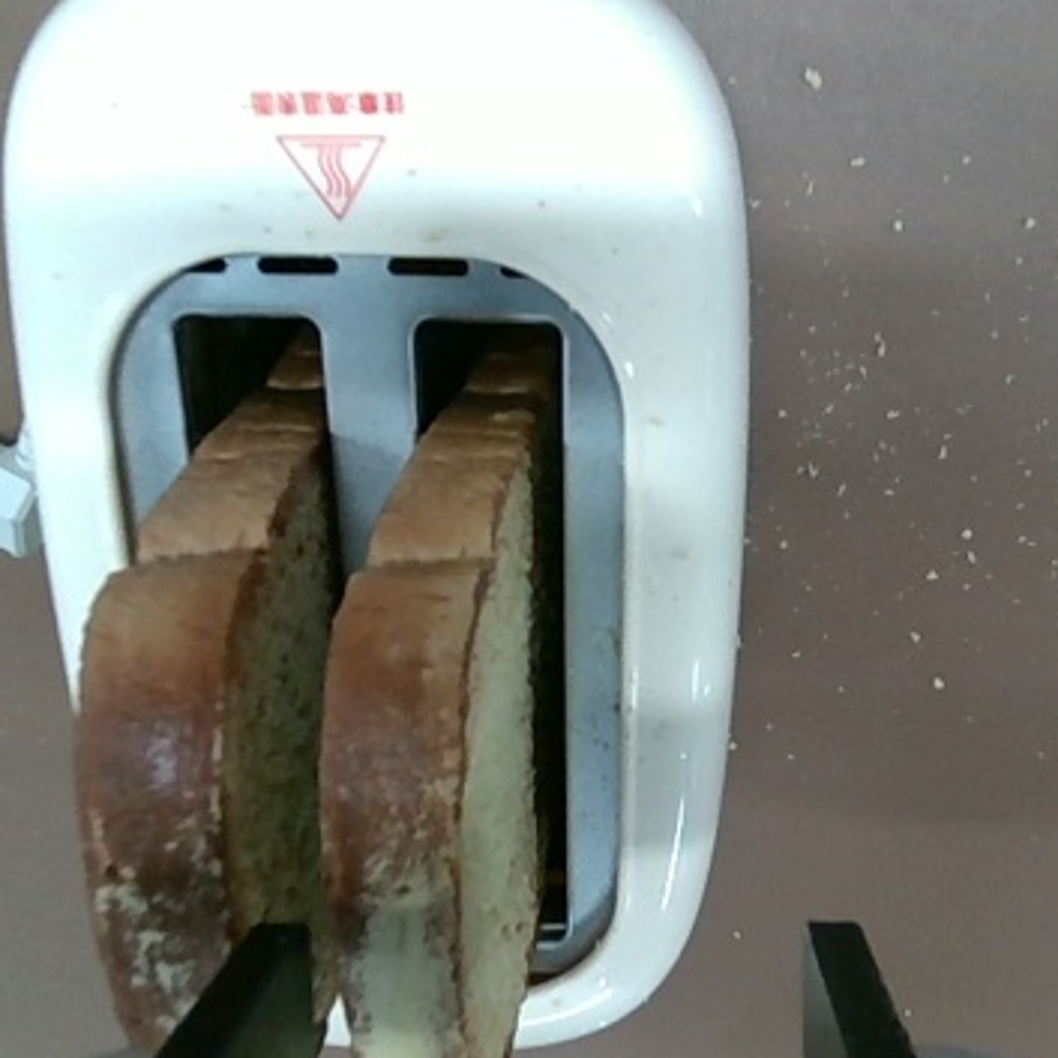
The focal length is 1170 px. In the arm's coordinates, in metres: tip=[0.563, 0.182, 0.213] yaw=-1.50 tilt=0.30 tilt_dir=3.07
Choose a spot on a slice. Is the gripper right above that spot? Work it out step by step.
Slice: pixel (439, 786)
Spot straight below the gripper: (588, 738)
Error right in the picture ≈ -0.014 m
Error up in the picture ≈ 0.033 m (measured parallel to the ground, though from here the point appears below the landing spot)
Picture right, in the arm's axes = (cos(yaw), sin(yaw)) = (cos(-1.50), sin(-1.50)) = (0.071, -0.997)
Picture up, in the arm's axes = (-sin(yaw), cos(yaw)) = (0.997, 0.071)
Move = error right · picture right + error up · picture up = -0.014 · (0.071, -0.997) + 0.033 · (0.997, 0.071) = (0.032, 0.016) m
Target = tip + move = (0.563, 0.182) + (0.032, 0.016) = (0.595, 0.198) m
Distance to move = √(0.032² + 0.016²) = 0.036 m
Lined up (within 0.02 m)? 0.036 ≥ 0.02, so no
